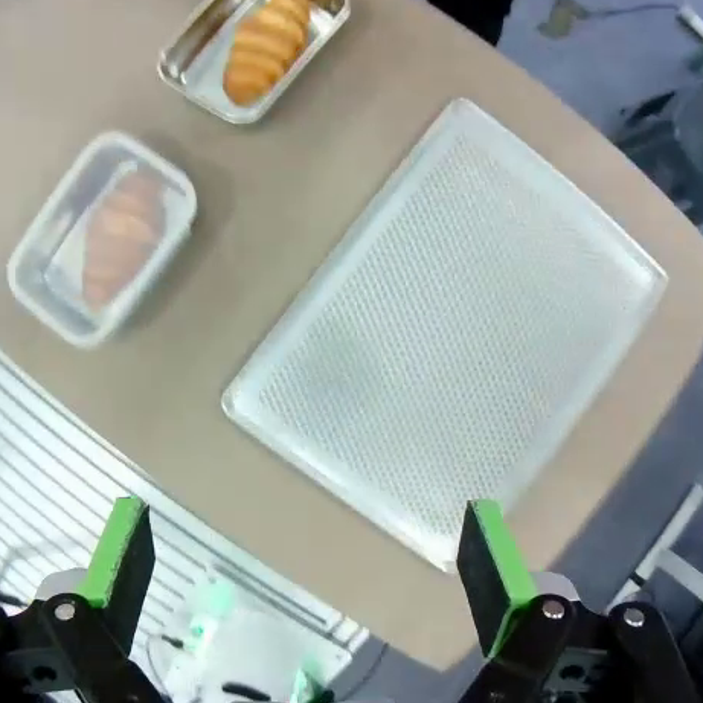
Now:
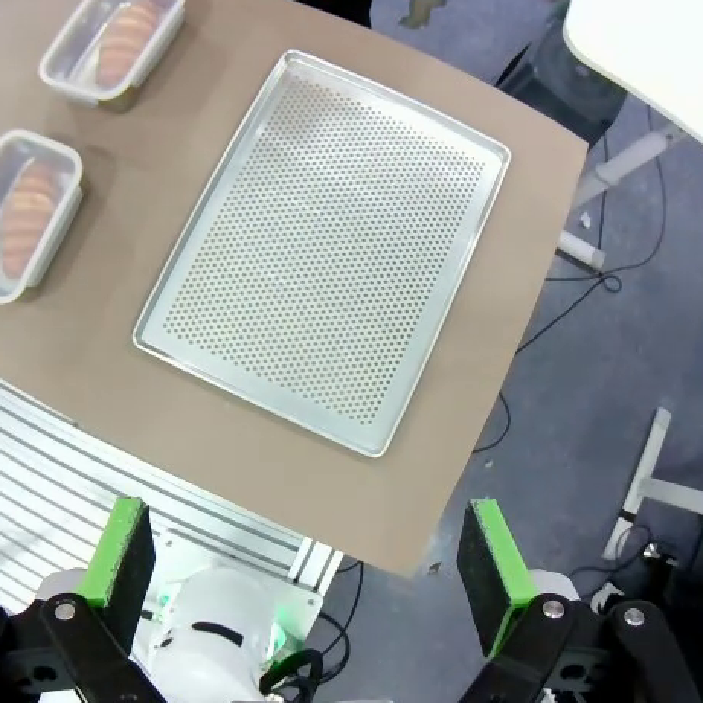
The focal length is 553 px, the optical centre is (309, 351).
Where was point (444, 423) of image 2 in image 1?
[522, 545]
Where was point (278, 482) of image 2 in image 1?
[345, 573]
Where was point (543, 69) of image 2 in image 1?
[685, 133]
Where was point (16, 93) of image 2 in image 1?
[120, 69]
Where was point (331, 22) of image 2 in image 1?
[510, 69]
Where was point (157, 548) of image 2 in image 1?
[199, 580]
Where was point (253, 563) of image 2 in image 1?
[291, 612]
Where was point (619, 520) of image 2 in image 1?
[629, 582]
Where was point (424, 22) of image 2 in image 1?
[564, 34]
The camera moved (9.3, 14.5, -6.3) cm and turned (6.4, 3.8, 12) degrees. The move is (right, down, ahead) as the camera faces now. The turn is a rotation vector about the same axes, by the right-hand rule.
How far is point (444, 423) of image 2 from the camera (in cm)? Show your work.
In image 1: (522, 545)
Lens distortion: too large to triangulate
Estimated depth ≈ 61.0 cm
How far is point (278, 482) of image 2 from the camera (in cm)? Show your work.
In image 1: (345, 573)
Lens distortion: too large to triangulate
Estimated depth ≈ 59.9 cm
